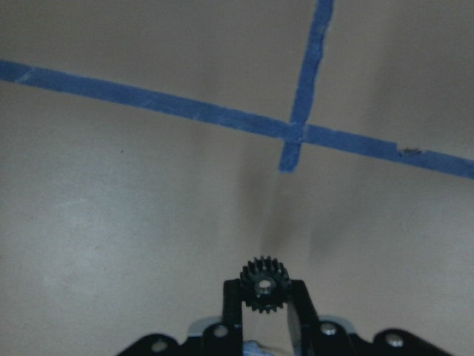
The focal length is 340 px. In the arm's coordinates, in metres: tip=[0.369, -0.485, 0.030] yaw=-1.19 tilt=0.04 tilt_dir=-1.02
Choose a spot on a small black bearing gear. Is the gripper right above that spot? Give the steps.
Small black bearing gear: pixel (261, 272)
Where the gripper would land: (263, 302)
Offset right in the image ≈ -0.002 m
Offset up in the image ≈ 0.018 m
Image right, in the arm's axes = (cos(yaw), sin(yaw)) = (cos(-1.19), sin(-1.19)) = (0.372, -0.928)
Image up, in the arm's axes = (-sin(yaw), cos(yaw)) = (0.928, 0.372)
Move = offset right * image right + offset up * image up = -0.002 * (0.372, -0.928) + 0.018 * (0.928, 0.372) = (0.016, 0.009) m
Target = tip + move = (0.369, -0.485) + (0.016, 0.009) = (0.385, -0.476) m
Distance to move = sqrt(0.016^2 + 0.009^2) = 0.018 m
Lined up (within 0.02 m)? 0.018 < 0.02, so yes
